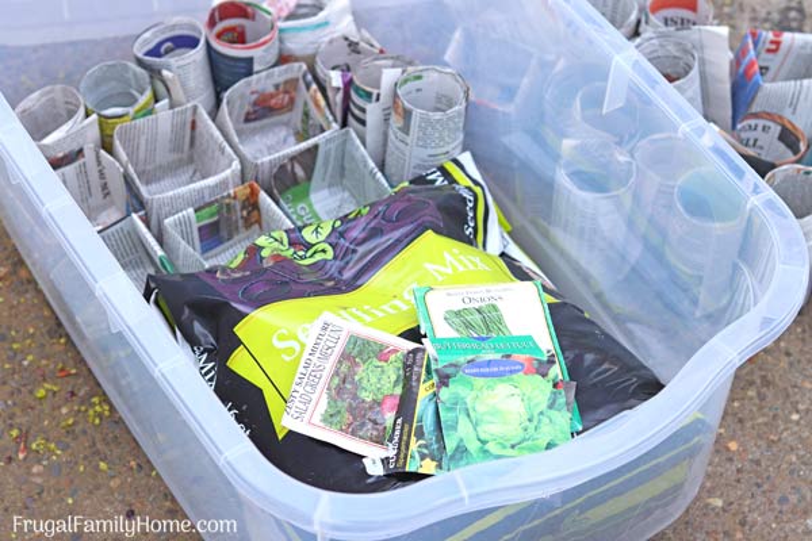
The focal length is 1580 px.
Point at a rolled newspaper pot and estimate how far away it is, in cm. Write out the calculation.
Position in the image: (705, 236)
Opposite edges: (705, 168), (705, 314)
Size in pixels = 314 - 168 = 146 px
Physical size ~ 9.9 cm
Depth = focal length * physical size / size in pixels = 1580 * 9.9 / 146 = 107.1 cm
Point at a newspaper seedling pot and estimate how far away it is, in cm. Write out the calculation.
Position in the image: (175, 161)
Opposite edges: (114, 153), (238, 169)
Size in pixels = sqrt((238 - 114)**2 + (169 - 153)**2) = 125 px
Physical size ~ 9.4 cm
Depth = focal length * physical size / size in pixels = 1580 * 9.4 / 125 = 118.8 cm
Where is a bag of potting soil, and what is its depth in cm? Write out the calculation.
Position in the image: (355, 290)
Opposite edges: (192, 350), (521, 269)
Size in pixels = sqrt((521 - 192)**2 + (350 - 269)**2) = 339 px
Physical size ~ 22.0 cm
Depth = focal length * physical size / size in pixels = 1580 * 22.0 / 339 = 102.5 cm
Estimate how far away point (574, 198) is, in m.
1.153
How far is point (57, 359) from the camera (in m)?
1.135
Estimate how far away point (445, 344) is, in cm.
98.0
